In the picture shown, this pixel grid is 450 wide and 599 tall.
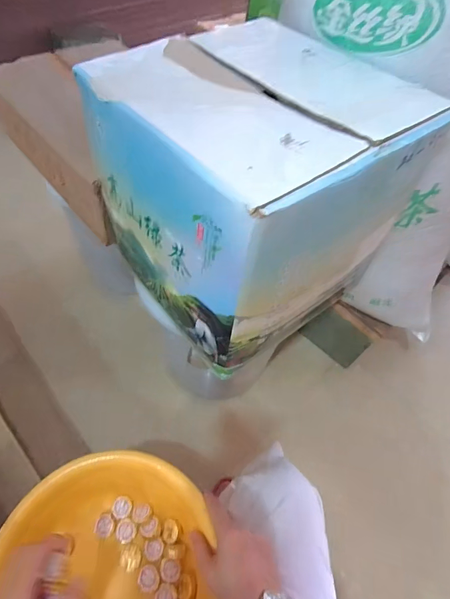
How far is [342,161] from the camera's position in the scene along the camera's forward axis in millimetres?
422

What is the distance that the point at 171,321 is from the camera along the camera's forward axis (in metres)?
0.705

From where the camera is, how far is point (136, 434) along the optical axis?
1.084 metres

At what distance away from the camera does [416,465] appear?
109.7cm

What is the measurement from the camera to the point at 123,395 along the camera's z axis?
1128 millimetres

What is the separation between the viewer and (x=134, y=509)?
0.573 m

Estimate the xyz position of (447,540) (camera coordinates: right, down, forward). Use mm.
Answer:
(539, 584, 1004)

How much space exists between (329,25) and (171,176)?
16.73 inches

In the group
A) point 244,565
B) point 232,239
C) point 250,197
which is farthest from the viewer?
point 244,565

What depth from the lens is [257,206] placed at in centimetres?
36.4

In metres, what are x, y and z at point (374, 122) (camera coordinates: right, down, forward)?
(0.241, -0.289, 0.600)

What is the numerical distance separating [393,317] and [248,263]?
2.463 feet

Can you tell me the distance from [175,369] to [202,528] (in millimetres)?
643

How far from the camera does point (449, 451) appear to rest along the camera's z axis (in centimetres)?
112.3

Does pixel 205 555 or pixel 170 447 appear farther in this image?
pixel 170 447

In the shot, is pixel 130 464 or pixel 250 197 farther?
pixel 130 464

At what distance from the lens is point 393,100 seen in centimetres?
58.2

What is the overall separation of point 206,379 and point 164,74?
2.704 feet

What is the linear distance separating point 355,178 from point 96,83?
0.373m

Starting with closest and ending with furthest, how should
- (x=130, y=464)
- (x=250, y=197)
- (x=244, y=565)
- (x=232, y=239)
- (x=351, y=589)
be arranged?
(x=250, y=197) → (x=232, y=239) → (x=244, y=565) → (x=130, y=464) → (x=351, y=589)

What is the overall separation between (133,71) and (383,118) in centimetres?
39.7

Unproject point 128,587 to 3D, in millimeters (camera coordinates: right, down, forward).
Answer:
(-130, 379, 524)

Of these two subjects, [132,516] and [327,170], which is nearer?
[327,170]
